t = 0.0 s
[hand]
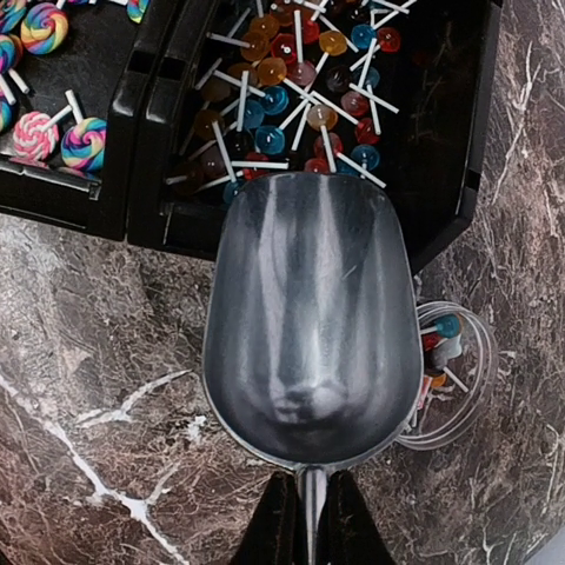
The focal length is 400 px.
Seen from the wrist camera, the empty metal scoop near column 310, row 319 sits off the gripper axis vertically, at 3.6 centimetres up.
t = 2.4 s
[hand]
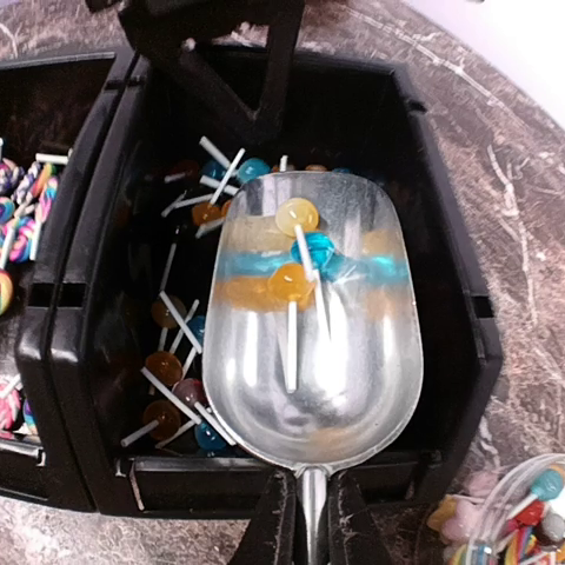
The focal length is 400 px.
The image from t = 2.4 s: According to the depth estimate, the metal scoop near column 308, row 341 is 10.8 centimetres from the camera.
